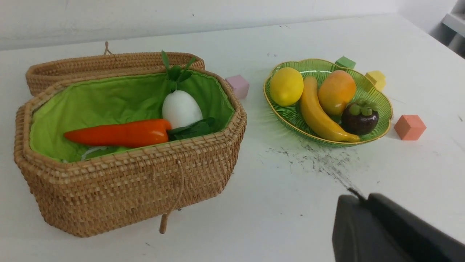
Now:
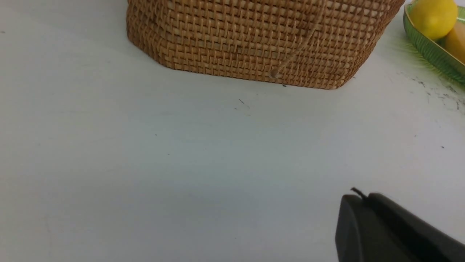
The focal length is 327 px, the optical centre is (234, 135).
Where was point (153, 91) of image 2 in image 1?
out of view
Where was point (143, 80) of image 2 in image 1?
[67, 260]
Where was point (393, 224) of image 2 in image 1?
on the gripper
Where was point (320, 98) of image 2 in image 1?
[210, 206]
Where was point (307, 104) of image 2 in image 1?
[200, 219]
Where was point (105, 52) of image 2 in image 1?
[31, 245]
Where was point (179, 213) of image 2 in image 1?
out of view
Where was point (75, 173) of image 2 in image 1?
out of view
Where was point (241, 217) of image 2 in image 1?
out of view
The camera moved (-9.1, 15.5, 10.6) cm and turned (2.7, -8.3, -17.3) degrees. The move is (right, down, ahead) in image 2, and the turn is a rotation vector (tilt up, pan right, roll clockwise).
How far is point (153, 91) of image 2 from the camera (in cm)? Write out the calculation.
Match in image 1: out of view, so can't triangulate
Depth ≈ 28.5 cm
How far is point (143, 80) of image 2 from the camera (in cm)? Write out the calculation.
Match in image 1: (67, 260)
Lens distortion: small
Corrected for the turn = (67, 260) rotated by (-2.7, 8.3, 17.3) degrees = (91, 223)
Parallax in y = 223 - 80 = 143 px
Pixels from centre = 223 - 135 = 88 px
Depth = (focal length * move down - pixels from centre * move ahead) / parallax = (327 * 15.5 - 88 * 10.6) / 143 = (5068.5 - 932.8) / 143 = 4135.7 / 143 = 28.9 cm
